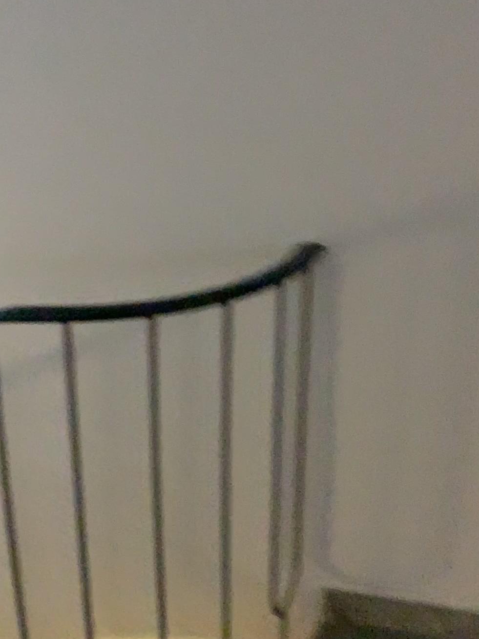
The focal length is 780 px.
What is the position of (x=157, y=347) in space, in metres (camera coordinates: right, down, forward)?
(-0.18, 0.06, 1.72)

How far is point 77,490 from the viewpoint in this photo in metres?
1.38

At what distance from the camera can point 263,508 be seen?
182cm

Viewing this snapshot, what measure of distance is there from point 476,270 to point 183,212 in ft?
1.94

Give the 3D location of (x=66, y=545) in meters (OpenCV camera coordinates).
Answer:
(-0.45, 0.59, 2.06)

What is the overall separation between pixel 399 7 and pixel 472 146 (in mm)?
280

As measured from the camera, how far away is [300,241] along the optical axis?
1.55 m

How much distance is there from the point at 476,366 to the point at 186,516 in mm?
782

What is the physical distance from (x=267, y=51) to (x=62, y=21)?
16.2 inches

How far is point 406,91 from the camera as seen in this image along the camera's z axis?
1390 mm

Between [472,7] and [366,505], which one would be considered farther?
[366,505]

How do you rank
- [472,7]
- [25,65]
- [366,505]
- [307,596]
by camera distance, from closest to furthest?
[472,7] → [25,65] → [366,505] → [307,596]

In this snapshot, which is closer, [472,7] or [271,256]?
[472,7]

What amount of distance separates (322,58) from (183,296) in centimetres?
56

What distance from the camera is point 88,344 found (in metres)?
1.76

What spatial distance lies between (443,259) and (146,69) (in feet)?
2.24

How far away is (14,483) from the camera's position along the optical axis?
76.7 inches

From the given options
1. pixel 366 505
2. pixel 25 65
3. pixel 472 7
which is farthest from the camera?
pixel 366 505

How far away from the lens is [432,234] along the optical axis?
1481 mm

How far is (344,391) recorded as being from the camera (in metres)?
1.66

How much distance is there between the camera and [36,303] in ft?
5.68

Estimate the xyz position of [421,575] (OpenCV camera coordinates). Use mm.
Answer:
(411, 577, 1792)

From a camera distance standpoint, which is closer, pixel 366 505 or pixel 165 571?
pixel 366 505
